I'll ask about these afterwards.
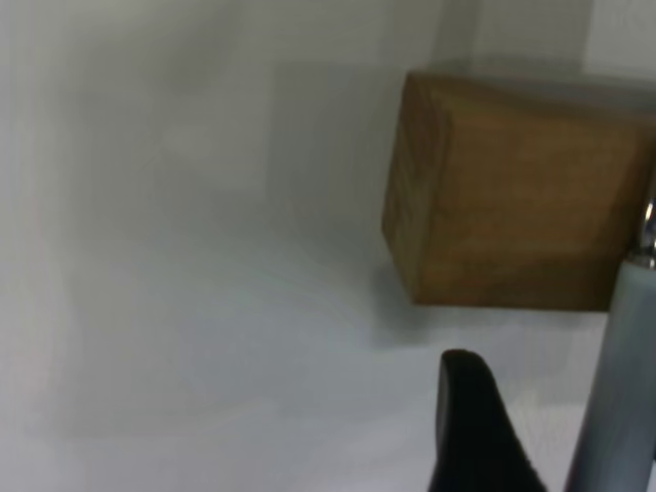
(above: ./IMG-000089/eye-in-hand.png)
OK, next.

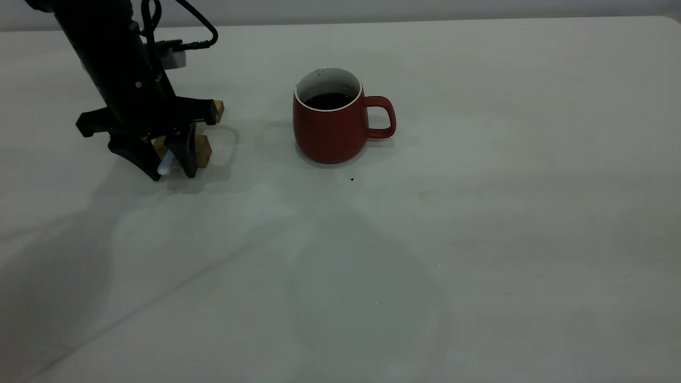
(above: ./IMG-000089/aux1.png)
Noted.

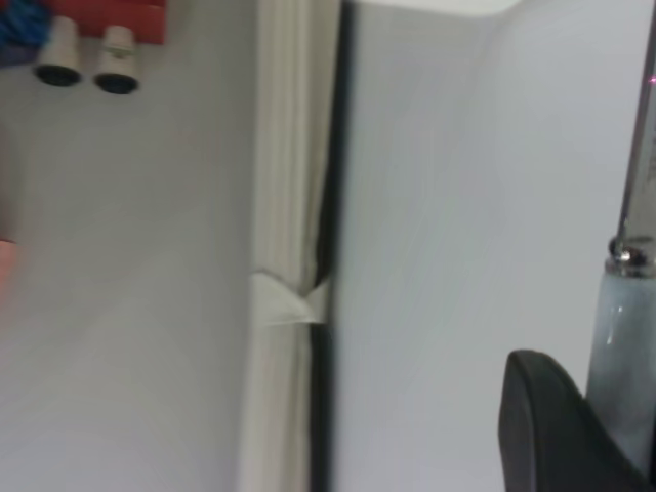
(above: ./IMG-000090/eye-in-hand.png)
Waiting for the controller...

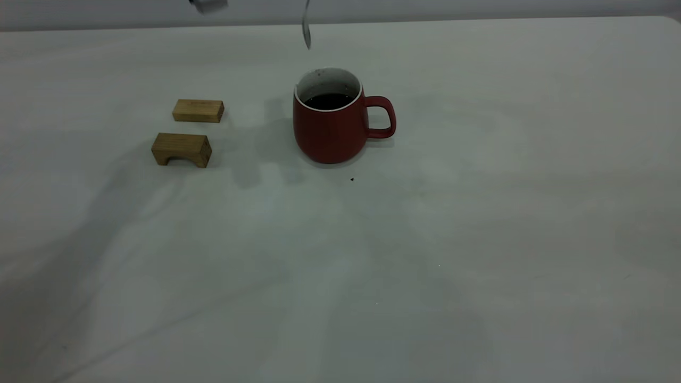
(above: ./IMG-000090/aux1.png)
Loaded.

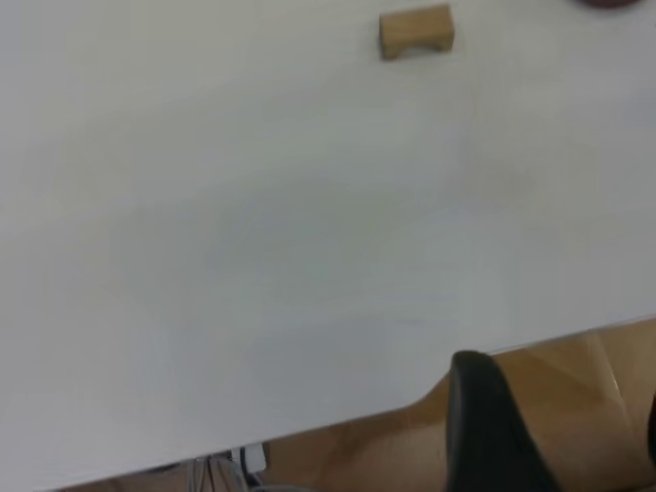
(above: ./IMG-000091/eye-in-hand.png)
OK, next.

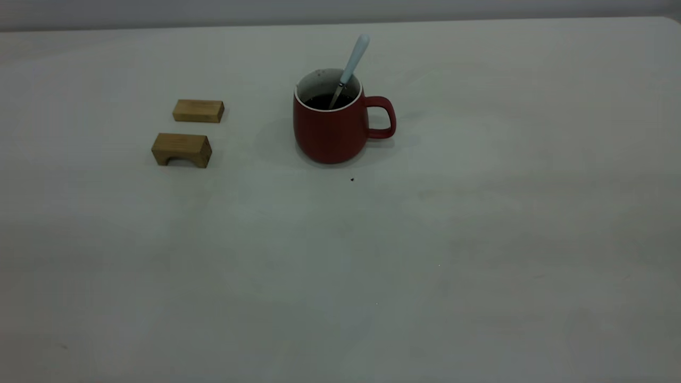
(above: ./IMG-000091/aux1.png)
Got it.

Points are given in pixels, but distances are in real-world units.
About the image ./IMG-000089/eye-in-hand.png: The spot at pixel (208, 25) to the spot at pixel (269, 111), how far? About 2.0 cm.
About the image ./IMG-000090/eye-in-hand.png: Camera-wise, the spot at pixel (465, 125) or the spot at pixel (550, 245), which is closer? The spot at pixel (550, 245).
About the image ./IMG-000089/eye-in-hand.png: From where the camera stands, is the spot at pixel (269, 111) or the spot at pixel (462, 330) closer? The spot at pixel (269, 111).
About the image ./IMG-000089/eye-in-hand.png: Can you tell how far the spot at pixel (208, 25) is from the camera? About 12.0 cm.
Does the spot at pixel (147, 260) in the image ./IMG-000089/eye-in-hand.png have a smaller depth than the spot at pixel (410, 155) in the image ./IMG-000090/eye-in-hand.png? Yep.
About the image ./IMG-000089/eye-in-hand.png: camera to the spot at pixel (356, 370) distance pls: About 16.0 cm.
